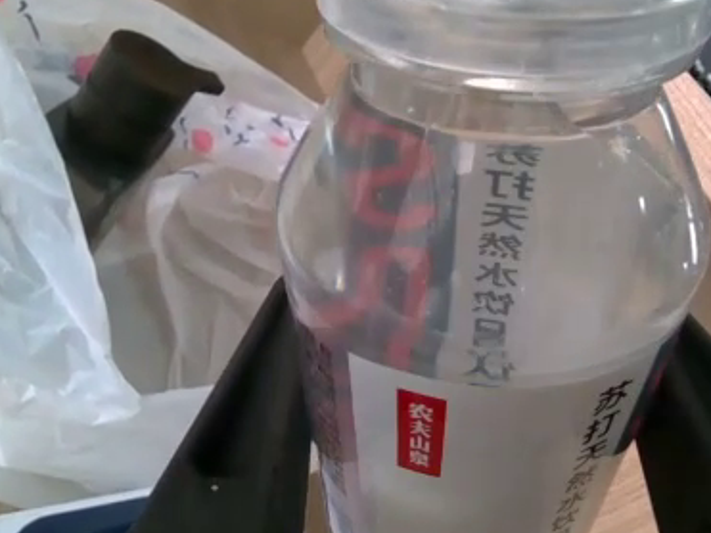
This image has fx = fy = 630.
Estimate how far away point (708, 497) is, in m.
0.081
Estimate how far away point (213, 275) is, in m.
0.353
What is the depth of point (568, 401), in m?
0.082
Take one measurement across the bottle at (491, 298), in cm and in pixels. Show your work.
Actual size ~ 5.4 cm
Opposite edges: (287, 283), (684, 313)
Size in pixels = sqrt((684 - 287)**2 + (313 - 283)**2) = 398 px
